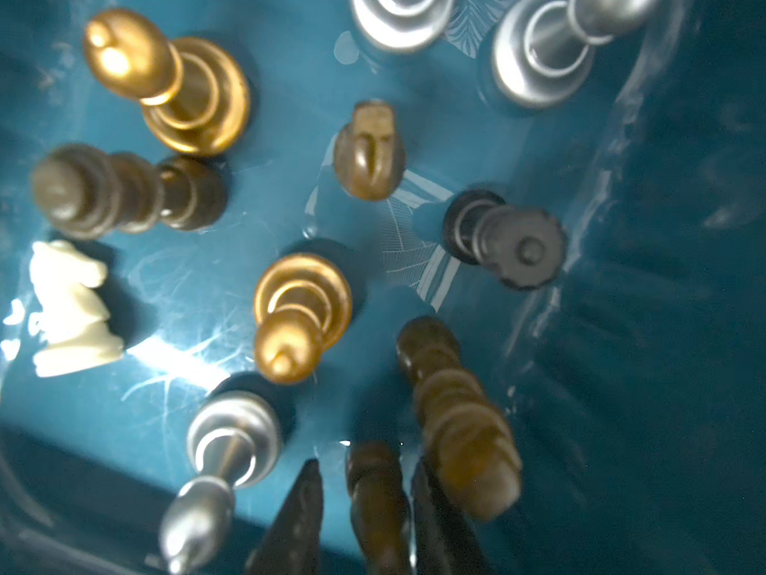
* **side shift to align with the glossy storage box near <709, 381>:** 6.1 cm right
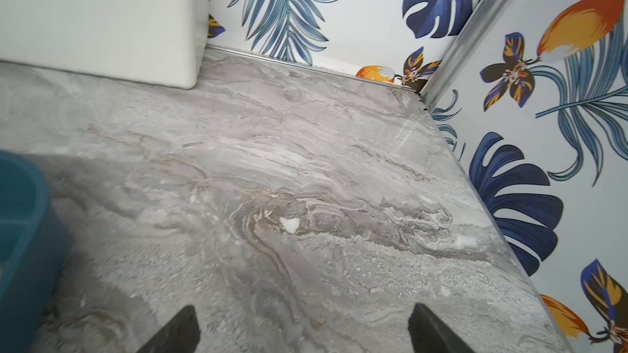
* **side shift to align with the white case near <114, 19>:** 20.8 cm left
